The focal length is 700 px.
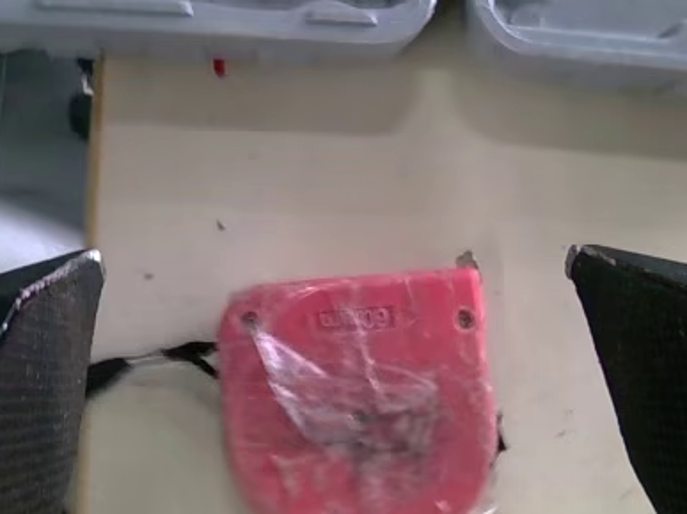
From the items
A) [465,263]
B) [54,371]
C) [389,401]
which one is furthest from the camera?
[465,263]

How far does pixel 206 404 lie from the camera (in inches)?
6.07

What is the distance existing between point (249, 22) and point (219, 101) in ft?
0.074

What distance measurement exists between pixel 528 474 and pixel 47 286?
122mm

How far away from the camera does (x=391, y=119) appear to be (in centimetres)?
17.0

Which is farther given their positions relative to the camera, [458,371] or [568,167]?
[568,167]

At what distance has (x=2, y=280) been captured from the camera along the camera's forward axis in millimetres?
77

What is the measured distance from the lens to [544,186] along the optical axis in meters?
0.173

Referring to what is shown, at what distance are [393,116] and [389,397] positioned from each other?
2.67 inches

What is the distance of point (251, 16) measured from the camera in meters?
0.150

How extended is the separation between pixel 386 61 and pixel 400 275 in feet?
0.182

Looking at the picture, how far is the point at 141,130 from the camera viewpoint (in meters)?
0.161

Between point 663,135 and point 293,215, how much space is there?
0.094m

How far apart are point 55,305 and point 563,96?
5.48 inches

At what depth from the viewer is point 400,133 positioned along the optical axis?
0.559 feet

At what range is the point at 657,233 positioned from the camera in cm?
17.5

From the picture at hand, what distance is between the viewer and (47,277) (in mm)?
79

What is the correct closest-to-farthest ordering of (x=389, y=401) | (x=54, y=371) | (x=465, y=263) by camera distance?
1. (x=54, y=371)
2. (x=389, y=401)
3. (x=465, y=263)

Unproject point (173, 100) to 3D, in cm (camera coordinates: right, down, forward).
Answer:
(-4.1, -3.8, 16.3)

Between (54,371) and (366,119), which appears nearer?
(54,371)

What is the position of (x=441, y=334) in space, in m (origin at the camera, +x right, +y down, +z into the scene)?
(0.020, 0.016, 0.152)

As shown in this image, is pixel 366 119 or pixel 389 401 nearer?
pixel 389 401

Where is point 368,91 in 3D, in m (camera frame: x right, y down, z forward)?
(0.006, -0.041, 0.171)
